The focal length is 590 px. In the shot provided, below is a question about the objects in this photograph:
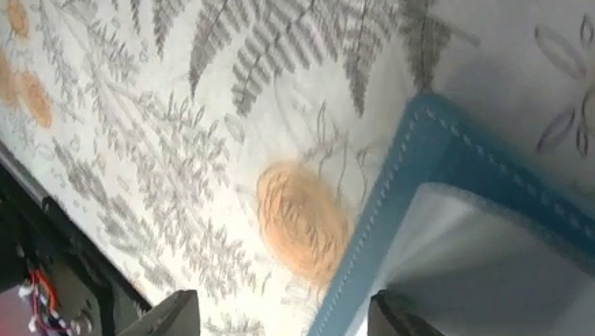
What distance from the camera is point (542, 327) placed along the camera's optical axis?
11.6cm

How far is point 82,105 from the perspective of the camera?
249mm

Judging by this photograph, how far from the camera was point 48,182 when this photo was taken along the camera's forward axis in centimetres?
31.5

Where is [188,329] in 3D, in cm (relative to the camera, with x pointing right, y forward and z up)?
(-2.4, 12.8, -3.6)

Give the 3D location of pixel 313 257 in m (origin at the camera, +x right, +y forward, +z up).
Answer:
(0.005, 0.174, -0.027)

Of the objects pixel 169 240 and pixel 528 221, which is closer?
pixel 528 221

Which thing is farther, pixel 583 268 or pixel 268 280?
pixel 268 280

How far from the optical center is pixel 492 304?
0.122 m

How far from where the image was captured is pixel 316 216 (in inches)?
6.54

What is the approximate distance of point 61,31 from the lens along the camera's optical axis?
23.6 centimetres

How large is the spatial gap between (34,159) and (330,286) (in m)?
0.216

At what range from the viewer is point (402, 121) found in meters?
0.133

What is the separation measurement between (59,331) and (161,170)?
0.234 metres

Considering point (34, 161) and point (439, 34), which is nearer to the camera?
point (439, 34)

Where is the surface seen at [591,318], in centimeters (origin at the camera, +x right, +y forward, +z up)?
(5.5, 10.9, -2.8)

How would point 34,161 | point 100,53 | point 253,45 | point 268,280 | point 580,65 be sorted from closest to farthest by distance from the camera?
point 580,65, point 253,45, point 268,280, point 100,53, point 34,161

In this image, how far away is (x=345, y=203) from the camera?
0.513 ft

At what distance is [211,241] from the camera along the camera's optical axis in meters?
0.213

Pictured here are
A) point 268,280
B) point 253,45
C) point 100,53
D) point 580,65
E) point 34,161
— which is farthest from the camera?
point 34,161

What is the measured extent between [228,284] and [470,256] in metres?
0.115

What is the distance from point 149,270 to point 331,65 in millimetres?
159

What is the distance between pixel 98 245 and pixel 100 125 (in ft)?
0.263
